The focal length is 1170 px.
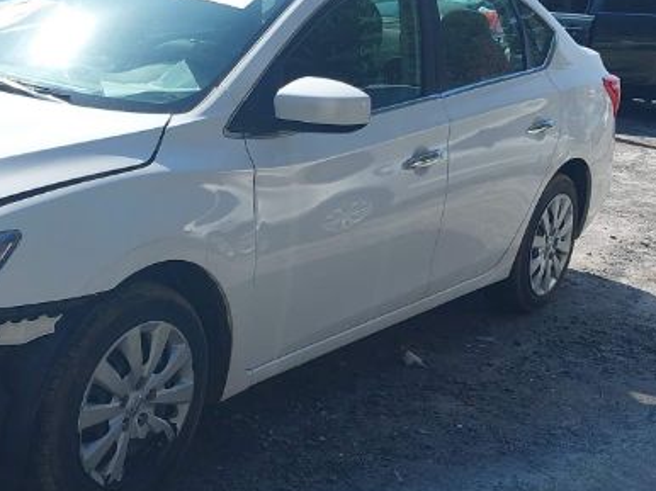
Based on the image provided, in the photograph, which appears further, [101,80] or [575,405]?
[575,405]

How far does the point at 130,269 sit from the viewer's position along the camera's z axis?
11.2ft

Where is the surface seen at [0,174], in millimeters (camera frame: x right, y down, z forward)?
(-921, -202, 3229)

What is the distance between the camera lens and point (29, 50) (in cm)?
425

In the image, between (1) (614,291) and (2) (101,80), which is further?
(1) (614,291)

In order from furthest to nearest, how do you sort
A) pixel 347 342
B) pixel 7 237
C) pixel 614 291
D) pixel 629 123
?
pixel 629 123 > pixel 614 291 > pixel 347 342 > pixel 7 237

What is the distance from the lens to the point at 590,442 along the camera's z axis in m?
4.91

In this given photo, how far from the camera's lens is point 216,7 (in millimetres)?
4302

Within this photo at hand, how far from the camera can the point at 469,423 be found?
4.93m

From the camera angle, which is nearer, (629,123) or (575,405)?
(575,405)

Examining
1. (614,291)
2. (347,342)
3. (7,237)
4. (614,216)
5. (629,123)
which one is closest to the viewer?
(7,237)

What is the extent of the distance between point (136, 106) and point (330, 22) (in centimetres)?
93

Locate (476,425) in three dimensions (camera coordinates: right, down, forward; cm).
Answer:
(60, 74, 492)

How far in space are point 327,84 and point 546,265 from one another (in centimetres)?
272

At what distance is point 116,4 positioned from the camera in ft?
14.5

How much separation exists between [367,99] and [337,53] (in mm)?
581

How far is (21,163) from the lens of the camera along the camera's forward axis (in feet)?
10.8

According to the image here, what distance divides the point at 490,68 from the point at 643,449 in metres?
1.80

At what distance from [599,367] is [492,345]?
503mm

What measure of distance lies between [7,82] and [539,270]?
3252 millimetres

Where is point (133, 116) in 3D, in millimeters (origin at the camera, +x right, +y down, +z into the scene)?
(-628, -418, 3750)

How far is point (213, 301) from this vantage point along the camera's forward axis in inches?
151

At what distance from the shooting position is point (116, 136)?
11.7 feet
